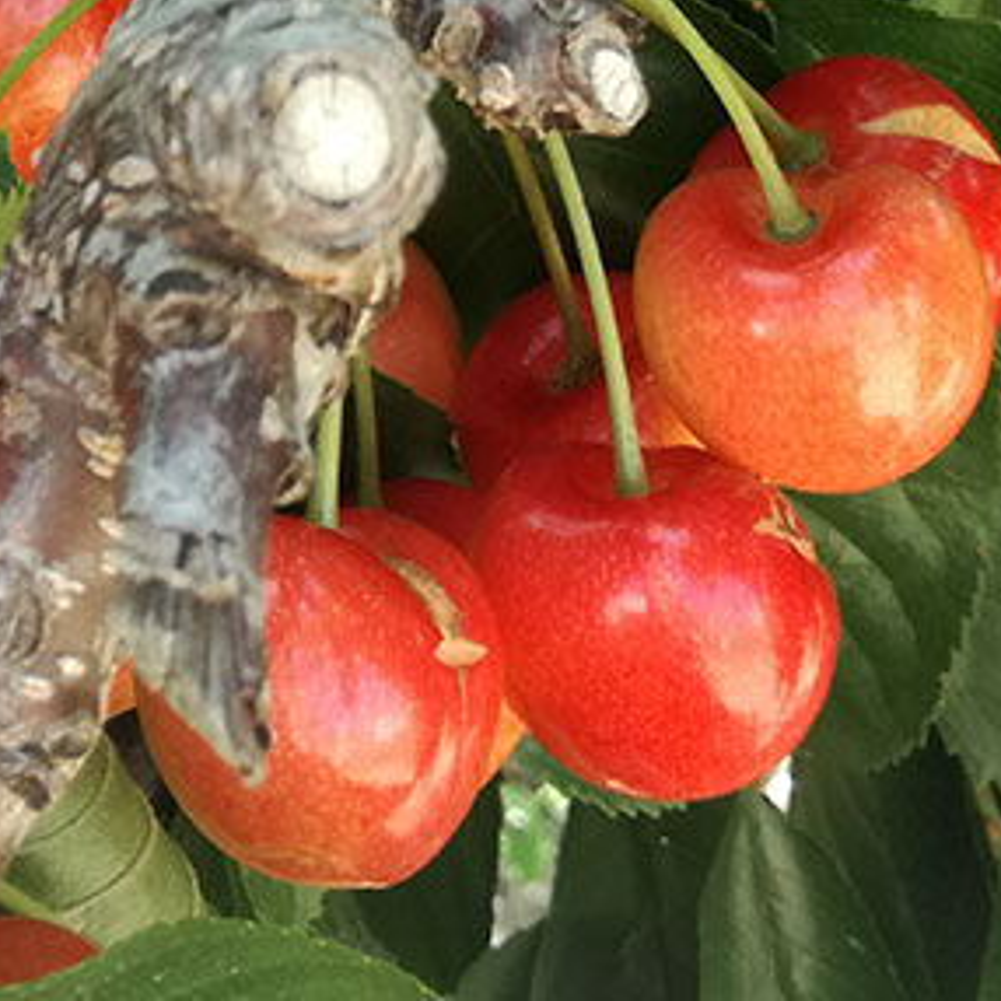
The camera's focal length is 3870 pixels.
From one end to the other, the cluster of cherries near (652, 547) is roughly 55mm.
